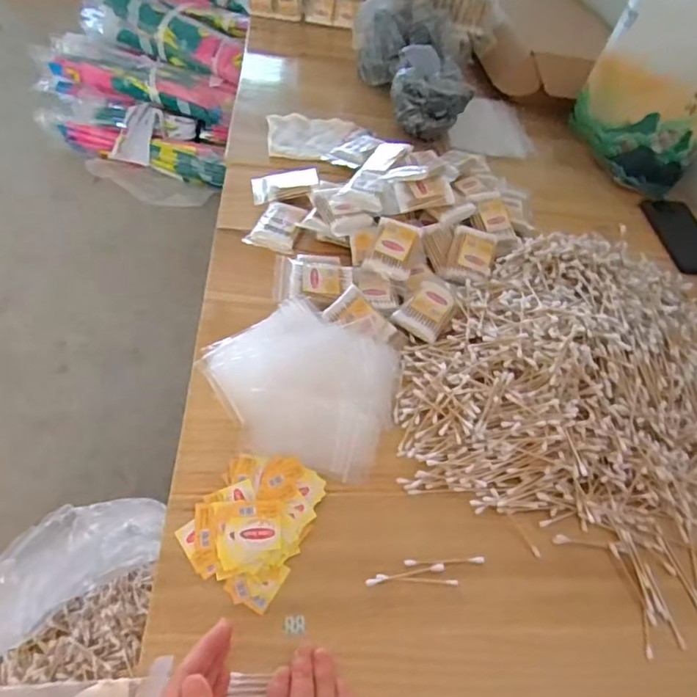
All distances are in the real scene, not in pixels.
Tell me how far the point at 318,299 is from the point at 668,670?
449 mm

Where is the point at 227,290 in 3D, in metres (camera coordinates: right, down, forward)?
(-0.140, -0.067, 0.634)

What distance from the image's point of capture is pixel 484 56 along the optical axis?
1.012 meters

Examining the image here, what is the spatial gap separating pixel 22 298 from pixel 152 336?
323 millimetres

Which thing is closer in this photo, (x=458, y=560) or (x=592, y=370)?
(x=458, y=560)

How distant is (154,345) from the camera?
1172 millimetres

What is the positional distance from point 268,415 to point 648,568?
361mm

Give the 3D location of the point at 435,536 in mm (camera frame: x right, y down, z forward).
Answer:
(76, 165, 480)

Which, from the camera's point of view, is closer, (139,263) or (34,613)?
(34,613)

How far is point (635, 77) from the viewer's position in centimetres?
75.6

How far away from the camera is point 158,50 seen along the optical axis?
1.458 meters

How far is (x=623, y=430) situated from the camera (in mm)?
508

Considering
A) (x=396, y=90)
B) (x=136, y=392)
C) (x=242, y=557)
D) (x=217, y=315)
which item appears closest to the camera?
(x=242, y=557)

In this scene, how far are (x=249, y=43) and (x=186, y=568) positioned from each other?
1.016m

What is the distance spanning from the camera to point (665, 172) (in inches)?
30.90

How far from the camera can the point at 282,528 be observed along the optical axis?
462mm

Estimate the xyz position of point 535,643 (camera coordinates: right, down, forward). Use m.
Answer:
(0.150, 0.237, 0.439)

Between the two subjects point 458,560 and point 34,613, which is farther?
point 34,613

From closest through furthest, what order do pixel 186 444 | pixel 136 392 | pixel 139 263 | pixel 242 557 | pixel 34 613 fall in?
pixel 242 557, pixel 186 444, pixel 34 613, pixel 136 392, pixel 139 263

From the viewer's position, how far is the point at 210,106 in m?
1.459

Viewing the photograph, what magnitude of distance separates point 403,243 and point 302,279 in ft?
0.421

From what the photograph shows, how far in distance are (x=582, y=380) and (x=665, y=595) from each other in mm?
196

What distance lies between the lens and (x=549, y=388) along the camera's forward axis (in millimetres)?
537
